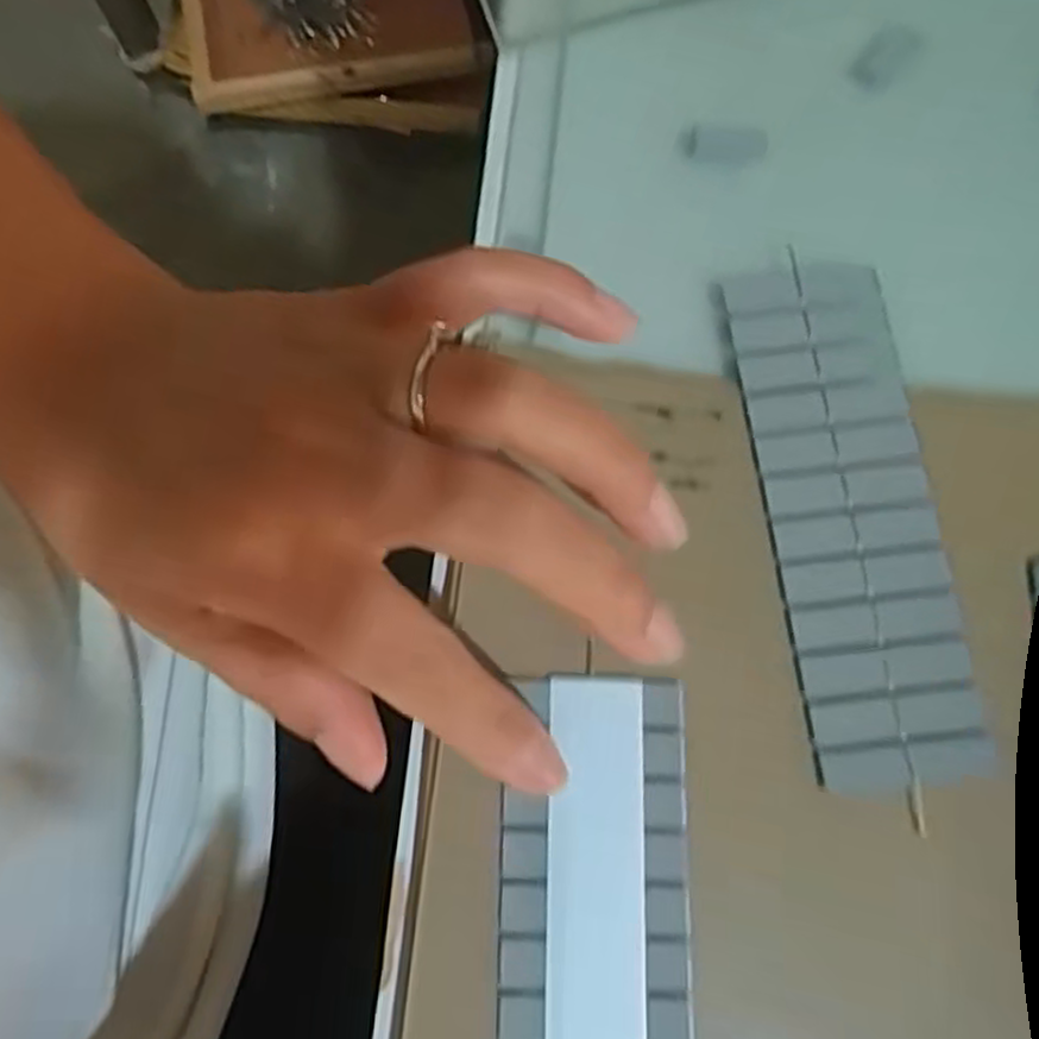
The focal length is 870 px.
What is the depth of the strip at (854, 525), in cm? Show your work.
Edges: (804, 262), (914, 786)
True size ~ 12.8 cm
Apparent size = sqrt((914 - 804)**2 + (786 - 262)**2) = 535 px
Depth = focal length * true size / apparent size = 870 * 12.8 / 535 = 20.8 cm
